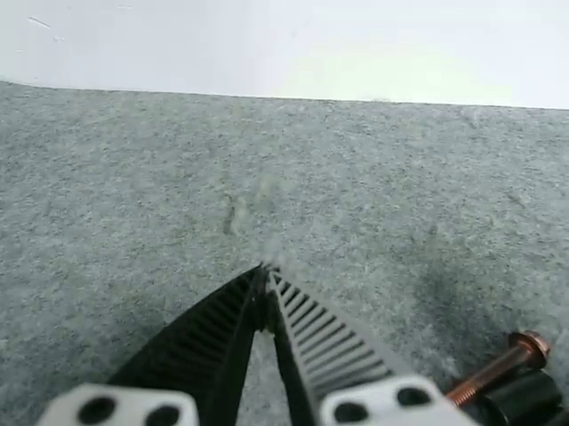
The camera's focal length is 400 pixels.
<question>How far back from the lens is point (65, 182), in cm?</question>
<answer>32.7</answer>
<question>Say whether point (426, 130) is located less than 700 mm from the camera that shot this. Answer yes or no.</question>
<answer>yes</answer>
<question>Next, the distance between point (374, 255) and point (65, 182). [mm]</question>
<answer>252</answer>
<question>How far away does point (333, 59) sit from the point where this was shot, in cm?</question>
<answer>41.2</answer>
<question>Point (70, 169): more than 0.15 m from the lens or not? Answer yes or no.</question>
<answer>yes</answer>
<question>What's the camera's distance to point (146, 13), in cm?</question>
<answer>40.6</answer>
